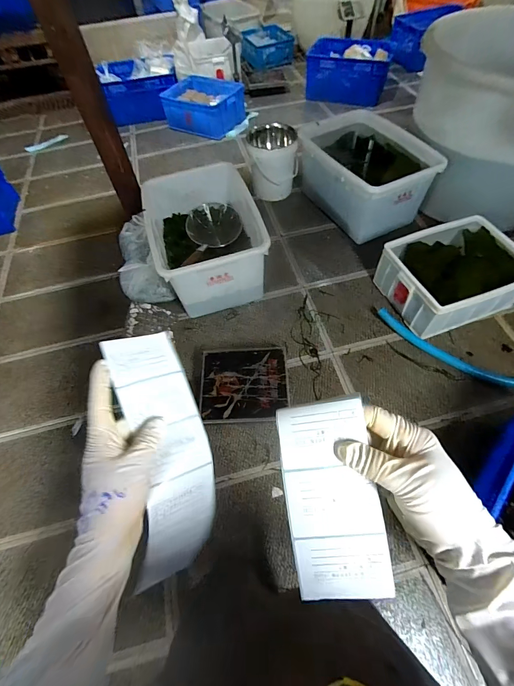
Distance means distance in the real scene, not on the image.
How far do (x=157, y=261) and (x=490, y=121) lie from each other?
1.860 meters

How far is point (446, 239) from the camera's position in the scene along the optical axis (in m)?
1.609

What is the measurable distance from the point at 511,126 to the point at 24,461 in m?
2.801

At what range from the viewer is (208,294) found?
4.773ft

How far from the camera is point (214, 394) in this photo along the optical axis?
125.4cm

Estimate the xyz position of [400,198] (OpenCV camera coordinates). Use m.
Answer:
(0.727, -0.732, 1.628)

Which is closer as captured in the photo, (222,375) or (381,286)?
(222,375)

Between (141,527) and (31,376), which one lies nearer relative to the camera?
(141,527)

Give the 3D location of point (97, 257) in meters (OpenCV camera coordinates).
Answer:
(-0.921, -0.491, 1.846)

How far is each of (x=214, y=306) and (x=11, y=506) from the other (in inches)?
45.18

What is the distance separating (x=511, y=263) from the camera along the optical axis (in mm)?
1435

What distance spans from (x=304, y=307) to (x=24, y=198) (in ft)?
6.374

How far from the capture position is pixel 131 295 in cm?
159.7

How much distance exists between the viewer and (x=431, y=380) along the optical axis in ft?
4.454

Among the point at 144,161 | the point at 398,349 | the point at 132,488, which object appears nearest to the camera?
the point at 132,488

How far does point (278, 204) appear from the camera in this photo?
1902mm

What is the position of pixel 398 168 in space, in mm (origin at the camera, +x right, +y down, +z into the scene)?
(959, -1183, 2177)

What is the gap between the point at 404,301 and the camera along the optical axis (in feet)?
4.789

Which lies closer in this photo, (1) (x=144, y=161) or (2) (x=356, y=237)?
(2) (x=356, y=237)

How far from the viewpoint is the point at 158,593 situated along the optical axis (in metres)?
0.990

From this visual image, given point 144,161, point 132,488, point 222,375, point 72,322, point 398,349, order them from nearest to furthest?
point 132,488 < point 222,375 < point 398,349 < point 72,322 < point 144,161

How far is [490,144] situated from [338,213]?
918 millimetres

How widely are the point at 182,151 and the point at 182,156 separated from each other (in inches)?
1.40
